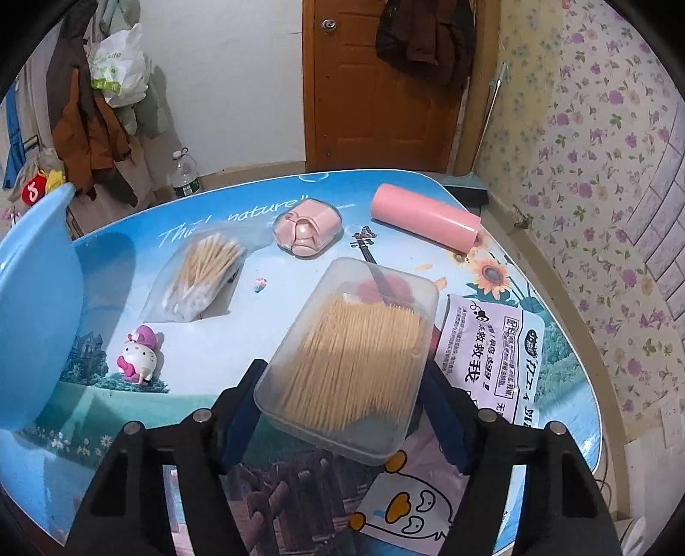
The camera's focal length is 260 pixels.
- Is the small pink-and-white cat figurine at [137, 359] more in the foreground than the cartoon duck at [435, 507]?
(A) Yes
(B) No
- (B)
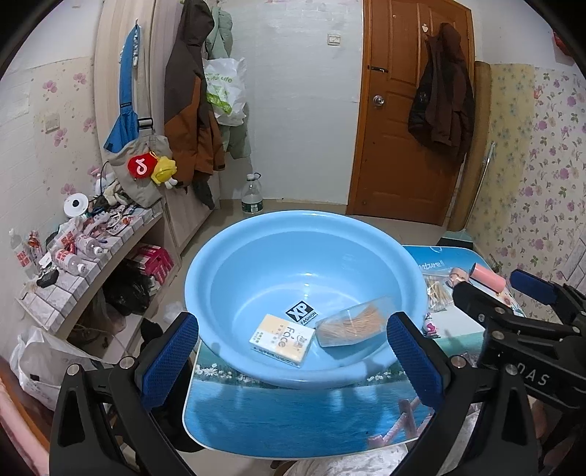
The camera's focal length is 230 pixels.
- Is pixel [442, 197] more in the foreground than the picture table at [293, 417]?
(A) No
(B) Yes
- (A)
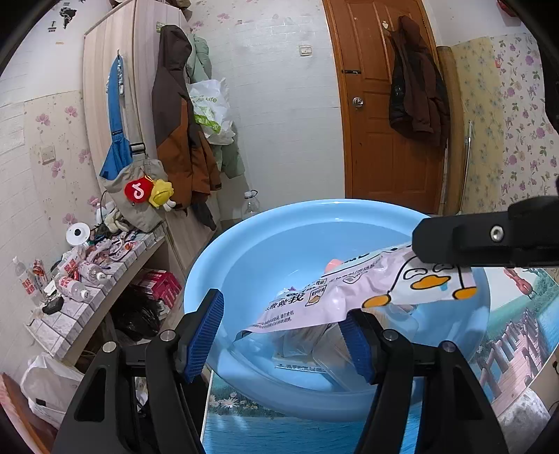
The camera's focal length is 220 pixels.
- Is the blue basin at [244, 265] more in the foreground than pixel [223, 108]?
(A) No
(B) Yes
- (B)
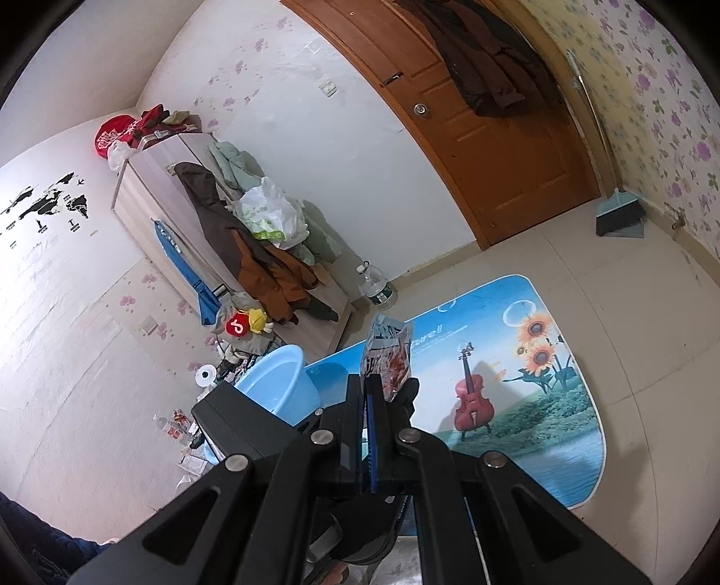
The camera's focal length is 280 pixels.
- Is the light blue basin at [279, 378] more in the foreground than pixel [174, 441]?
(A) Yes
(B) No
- (A)
